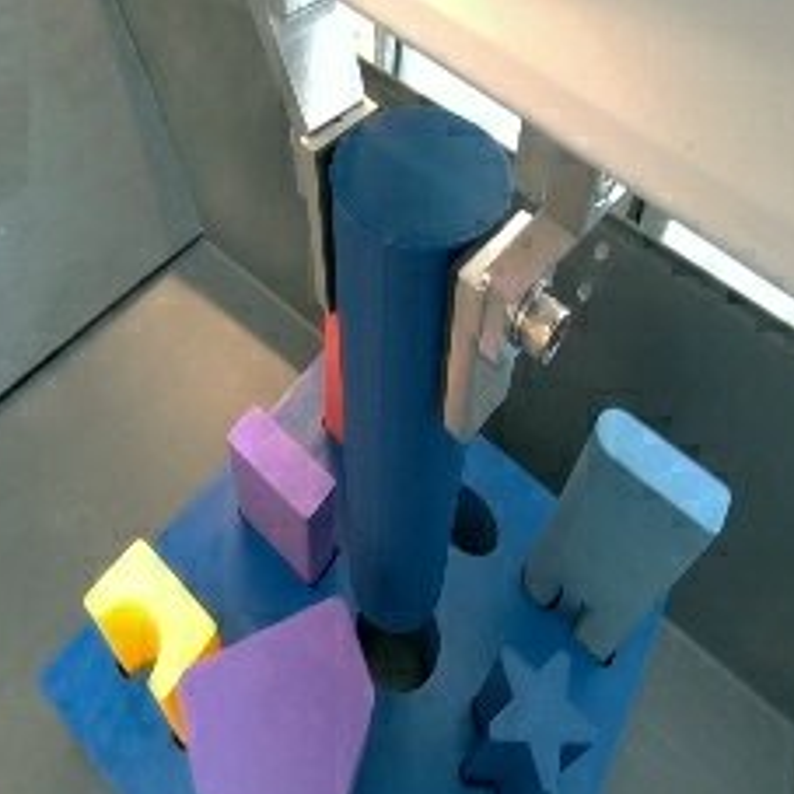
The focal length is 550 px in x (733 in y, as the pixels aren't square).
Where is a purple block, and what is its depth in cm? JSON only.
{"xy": [278, 722], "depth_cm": 15.4}
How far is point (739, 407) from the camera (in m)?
0.28
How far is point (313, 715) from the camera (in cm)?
15.6
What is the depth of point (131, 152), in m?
0.43
